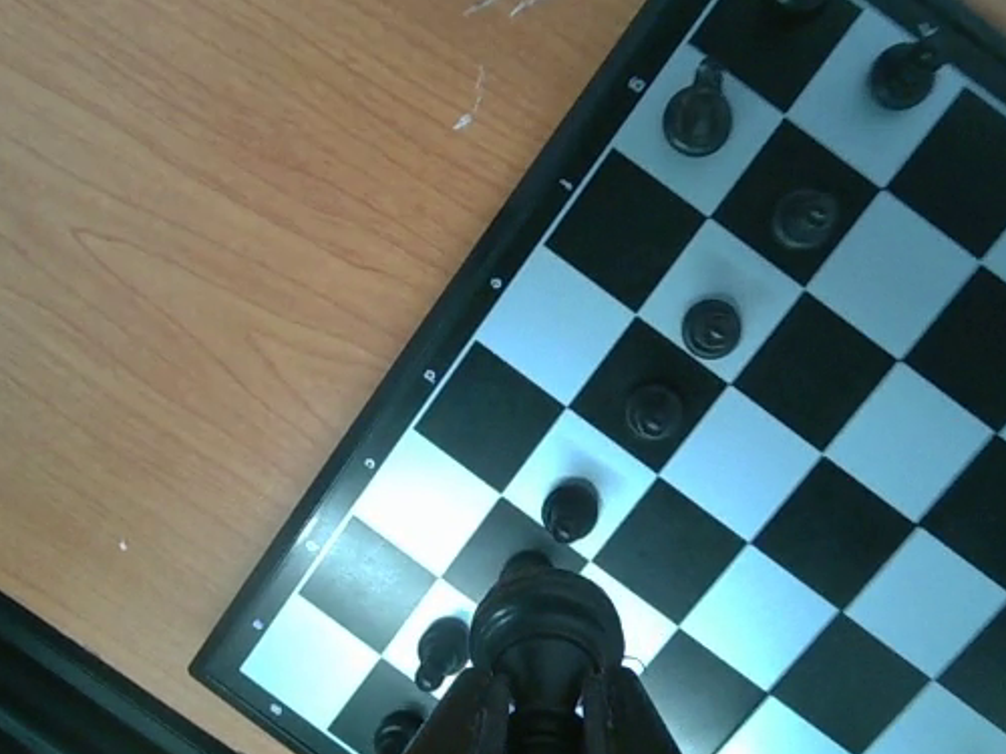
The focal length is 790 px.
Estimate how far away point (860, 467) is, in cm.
21.2
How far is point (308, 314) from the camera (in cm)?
24.0
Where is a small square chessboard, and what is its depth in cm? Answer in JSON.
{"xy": [884, 543], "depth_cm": 21.4}
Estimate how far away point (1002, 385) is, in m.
0.205
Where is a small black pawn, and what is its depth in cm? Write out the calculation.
Position in the image: (695, 117)
Edge pixels: (674, 148), (721, 92)
Size in pixels = √((721 - 674)² + (148 - 92)²) = 73 px
Real size ≈ 1.8 cm
Distance from the camera = focal length · real size / size in pixels = 790 · 1.8 / 73 = 19.5 cm
